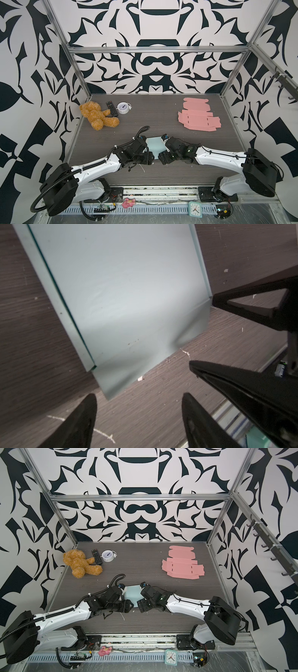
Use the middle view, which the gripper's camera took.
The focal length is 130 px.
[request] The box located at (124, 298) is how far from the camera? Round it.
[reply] 10 cm
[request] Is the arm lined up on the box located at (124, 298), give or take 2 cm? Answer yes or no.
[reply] no
